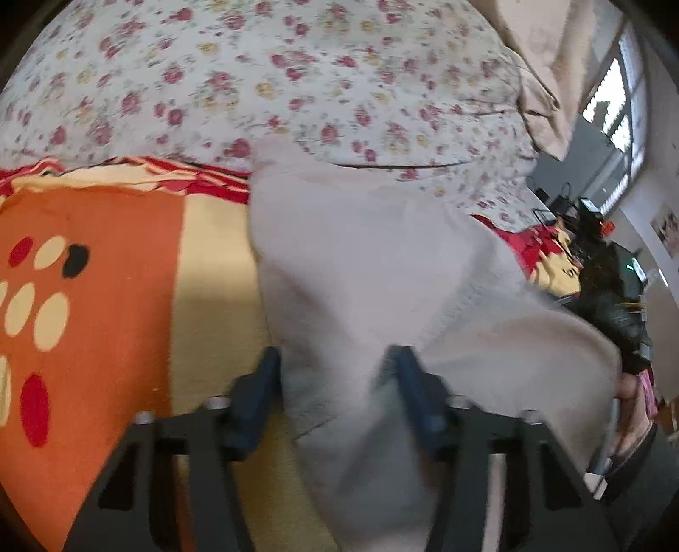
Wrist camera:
In this image, the depth of the flowered quilt seen at (296,76) is roughly 10.1 in.
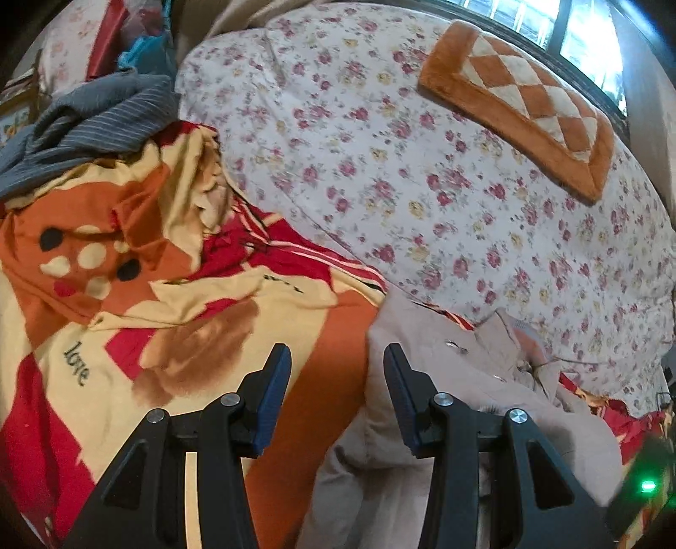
In this image, the depth of the orange checked cushion seen at (524,106) is roughly 10.9 in.
